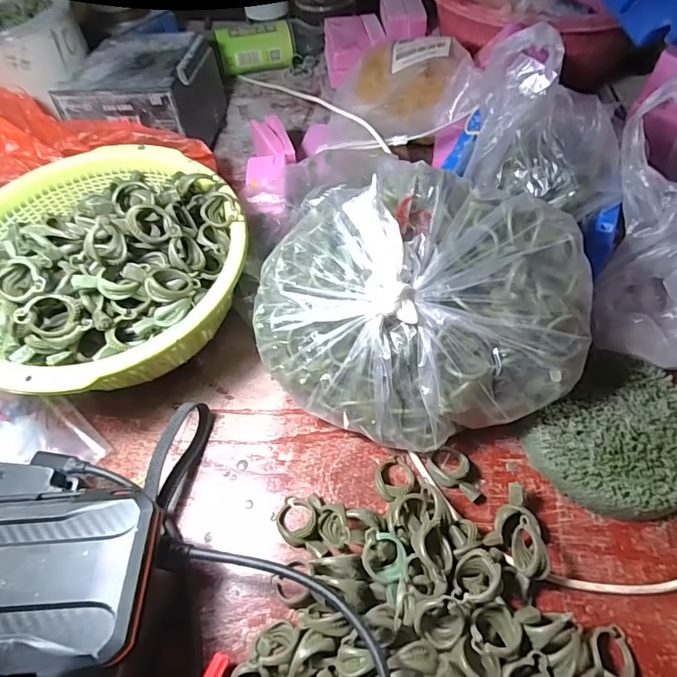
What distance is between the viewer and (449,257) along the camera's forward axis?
247mm

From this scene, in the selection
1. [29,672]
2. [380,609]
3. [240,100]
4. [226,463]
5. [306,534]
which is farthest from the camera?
[240,100]

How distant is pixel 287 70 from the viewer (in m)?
0.57

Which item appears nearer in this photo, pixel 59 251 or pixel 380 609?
pixel 380 609

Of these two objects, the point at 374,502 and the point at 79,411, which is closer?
the point at 374,502

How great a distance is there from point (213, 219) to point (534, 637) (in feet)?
1.02

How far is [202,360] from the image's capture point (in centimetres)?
34.0

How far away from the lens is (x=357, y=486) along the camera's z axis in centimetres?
28.0

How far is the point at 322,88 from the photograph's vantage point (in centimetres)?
54.9

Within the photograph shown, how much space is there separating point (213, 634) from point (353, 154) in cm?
34.5

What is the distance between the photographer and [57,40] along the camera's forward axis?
416mm

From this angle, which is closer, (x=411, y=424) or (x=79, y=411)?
(x=411, y=424)

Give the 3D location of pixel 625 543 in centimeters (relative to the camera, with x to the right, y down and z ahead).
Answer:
(16.3, 11.7, 25.3)

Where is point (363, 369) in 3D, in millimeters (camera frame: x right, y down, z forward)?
(14, 18, 253)

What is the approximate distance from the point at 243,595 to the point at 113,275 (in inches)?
7.96

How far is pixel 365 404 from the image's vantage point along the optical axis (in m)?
0.26

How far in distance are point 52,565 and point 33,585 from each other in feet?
0.03

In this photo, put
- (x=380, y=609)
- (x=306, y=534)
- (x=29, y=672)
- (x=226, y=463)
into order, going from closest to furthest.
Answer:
(x=29, y=672)
(x=380, y=609)
(x=306, y=534)
(x=226, y=463)

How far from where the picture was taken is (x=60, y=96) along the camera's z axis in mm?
403

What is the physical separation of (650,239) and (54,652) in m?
0.38

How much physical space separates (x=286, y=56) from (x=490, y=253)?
0.46 m

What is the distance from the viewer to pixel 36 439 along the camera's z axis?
0.995 feet

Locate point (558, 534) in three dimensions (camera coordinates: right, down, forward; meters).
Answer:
(0.127, 0.113, 0.257)
